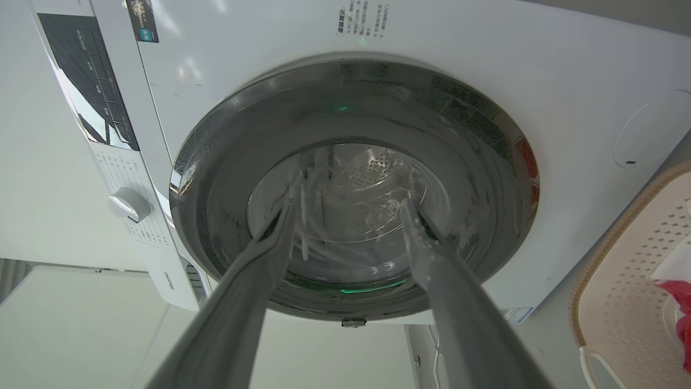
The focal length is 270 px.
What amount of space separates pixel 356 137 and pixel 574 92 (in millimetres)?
278

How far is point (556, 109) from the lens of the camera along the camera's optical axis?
32.2 centimetres

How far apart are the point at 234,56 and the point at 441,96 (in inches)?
8.54

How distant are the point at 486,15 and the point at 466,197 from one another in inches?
8.17

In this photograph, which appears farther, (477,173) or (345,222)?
(345,222)

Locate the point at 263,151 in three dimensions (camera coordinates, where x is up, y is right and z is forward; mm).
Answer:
(45, -87, 293)

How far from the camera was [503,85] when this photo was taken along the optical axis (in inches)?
11.90

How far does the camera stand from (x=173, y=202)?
0.33 meters

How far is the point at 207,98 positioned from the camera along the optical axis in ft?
0.99

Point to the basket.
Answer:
(637, 281)

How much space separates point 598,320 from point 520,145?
1.040 ft

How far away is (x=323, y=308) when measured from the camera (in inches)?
20.04

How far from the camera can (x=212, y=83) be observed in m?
0.29

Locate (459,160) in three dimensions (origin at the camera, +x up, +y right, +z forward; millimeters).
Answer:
(37, 138, 309)

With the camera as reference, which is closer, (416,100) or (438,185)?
(416,100)

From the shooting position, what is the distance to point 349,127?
27.5 cm

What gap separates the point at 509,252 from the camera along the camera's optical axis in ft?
1.34
